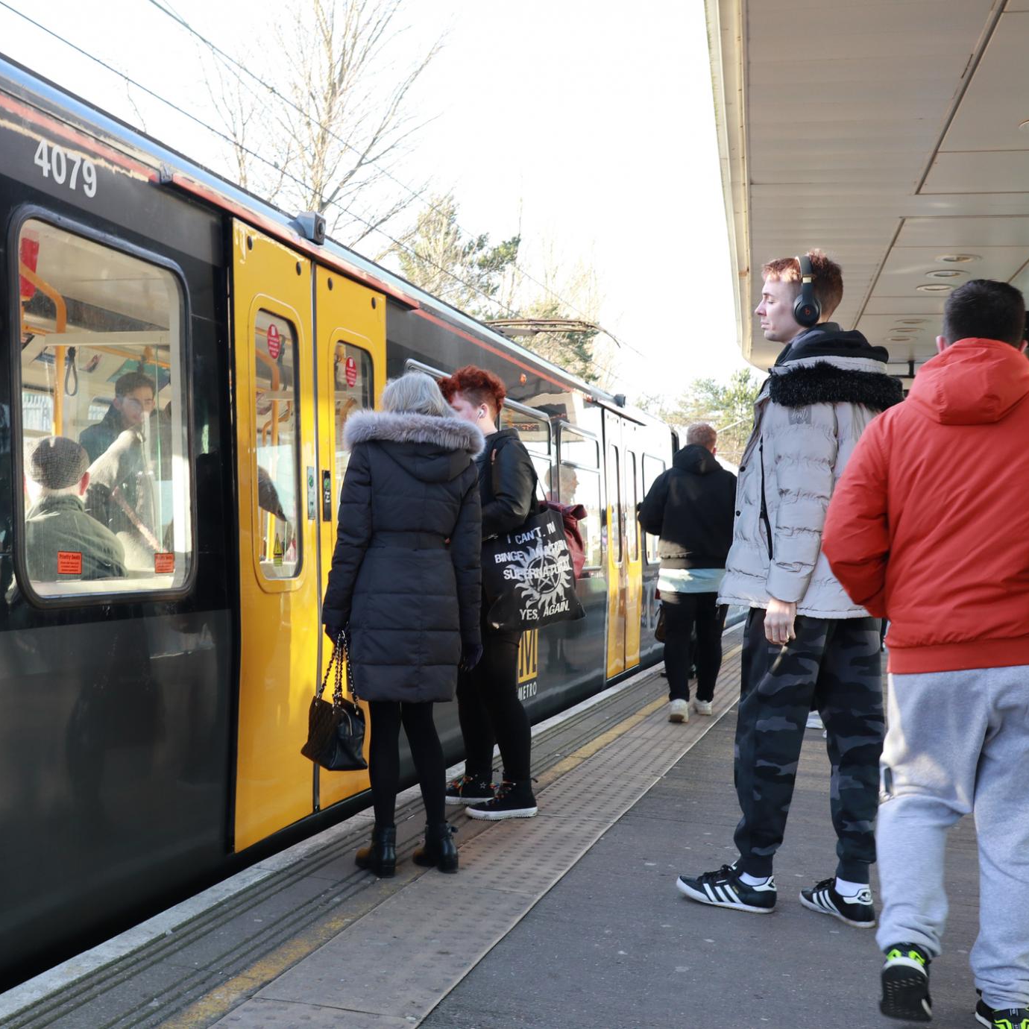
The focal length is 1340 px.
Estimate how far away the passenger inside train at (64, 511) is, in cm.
362.3
